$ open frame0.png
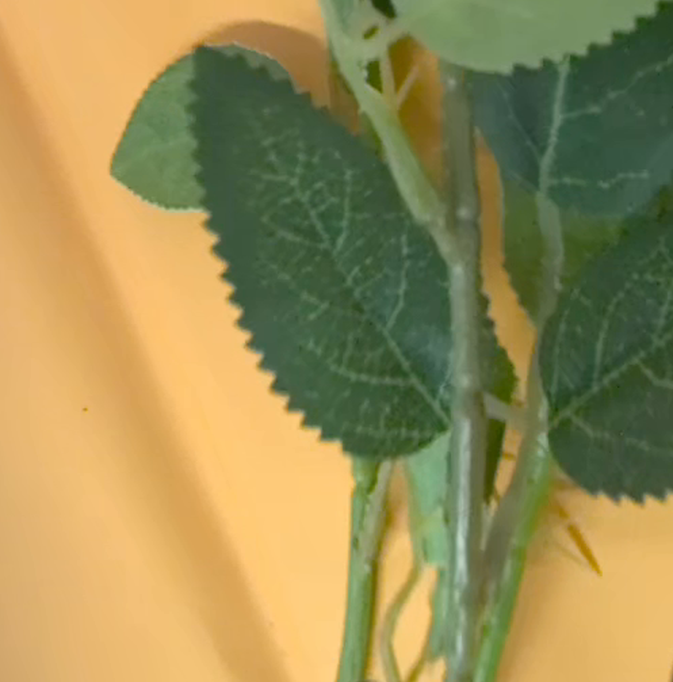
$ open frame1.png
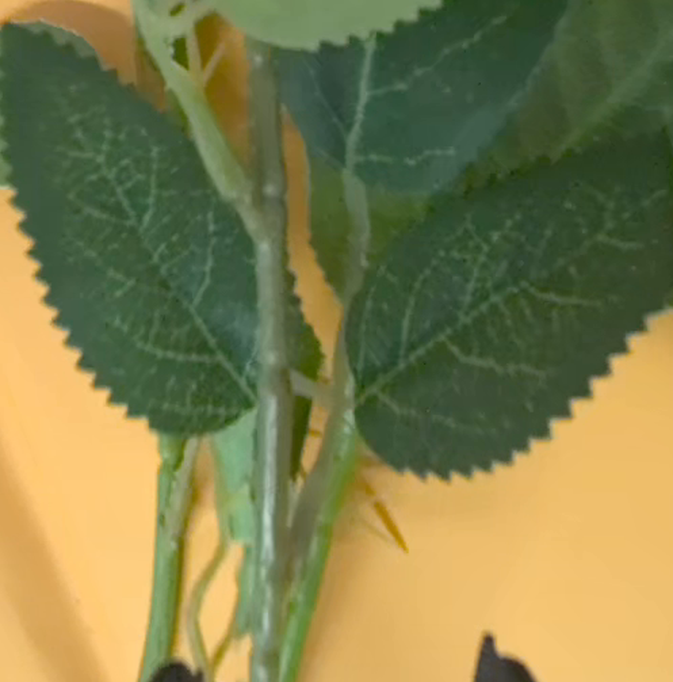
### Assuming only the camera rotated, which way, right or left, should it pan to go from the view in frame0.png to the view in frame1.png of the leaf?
right

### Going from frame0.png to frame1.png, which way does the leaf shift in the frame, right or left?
left

